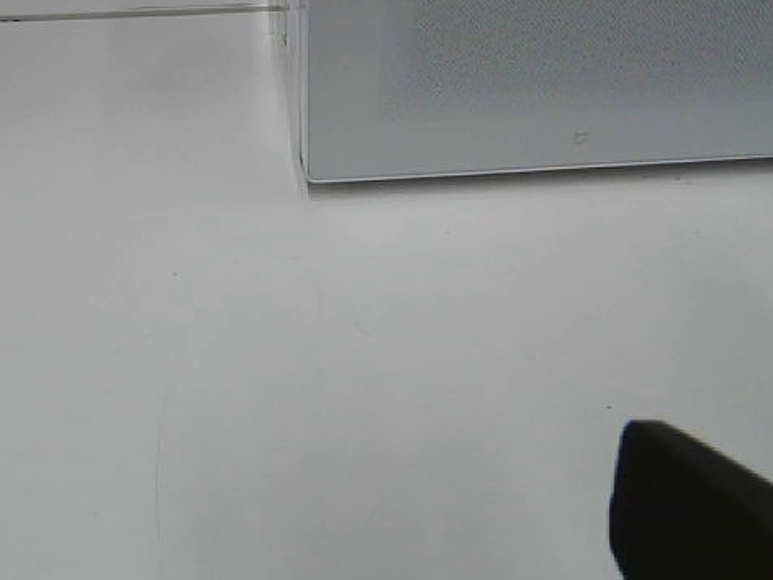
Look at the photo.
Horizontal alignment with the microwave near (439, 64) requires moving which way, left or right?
right
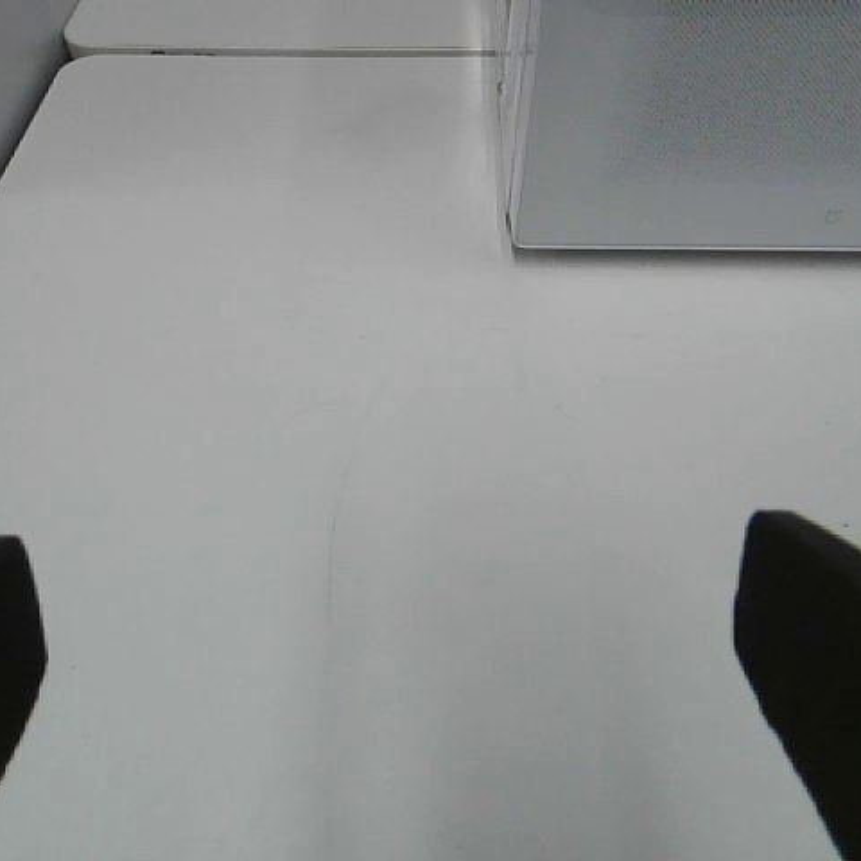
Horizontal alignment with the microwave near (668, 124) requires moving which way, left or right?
right
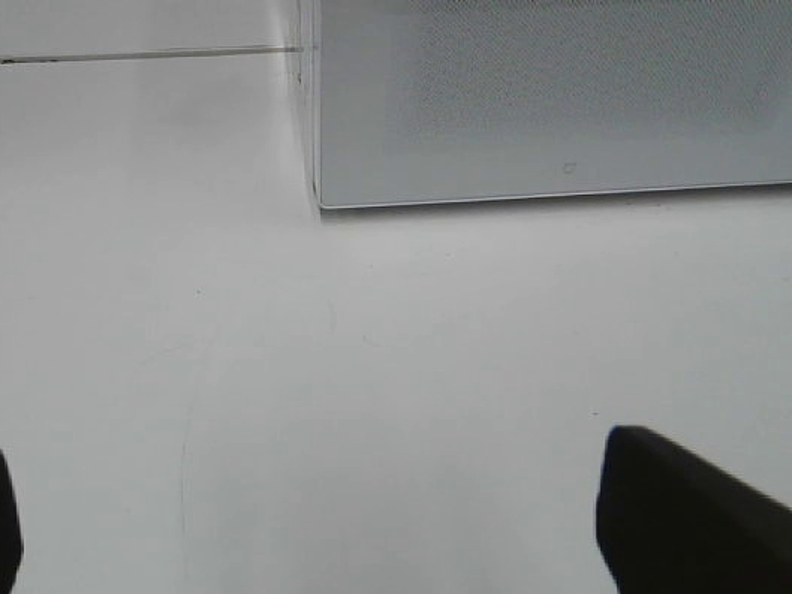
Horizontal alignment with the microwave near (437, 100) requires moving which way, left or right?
right
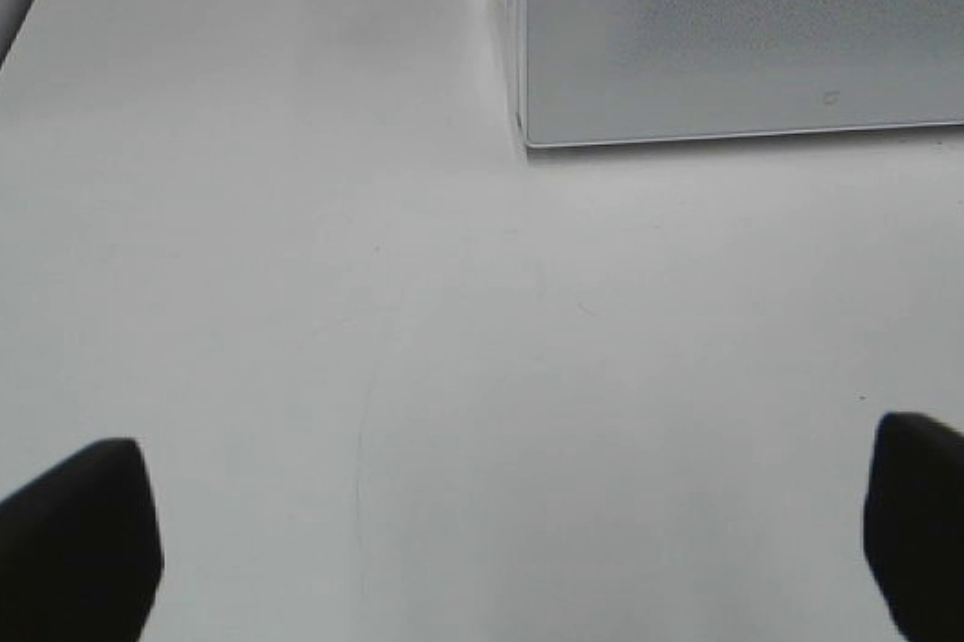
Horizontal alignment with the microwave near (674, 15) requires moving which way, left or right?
right
